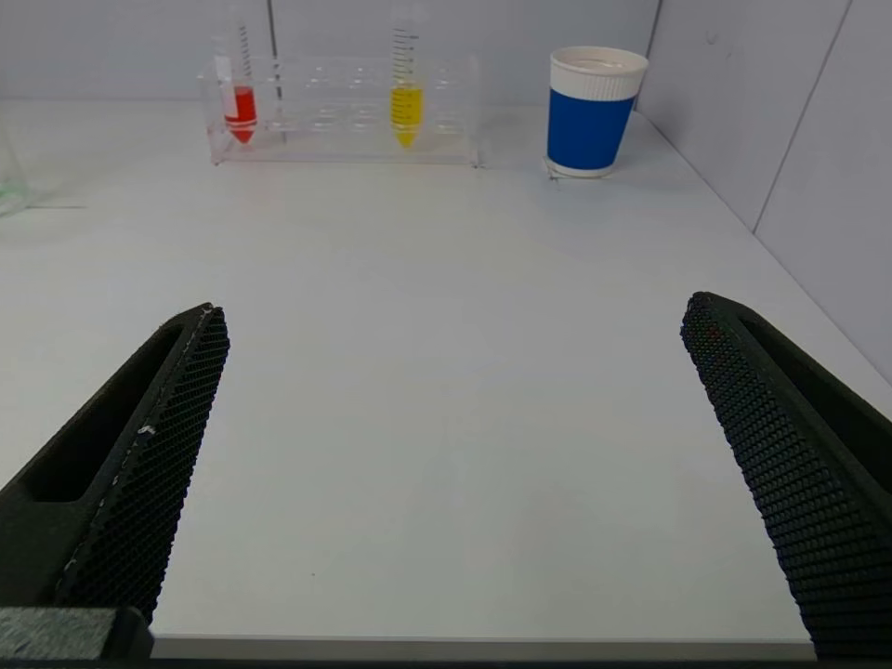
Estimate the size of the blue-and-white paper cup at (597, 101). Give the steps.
True size ≈ 11.0 cm
Opposite edges: (594, 176), (600, 47)
Apparent size = sqrt((600 - 594)^2 + (176 - 47)^2) = 129 px
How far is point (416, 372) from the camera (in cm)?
32.5
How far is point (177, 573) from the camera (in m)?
0.232
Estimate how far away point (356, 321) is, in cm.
35.9
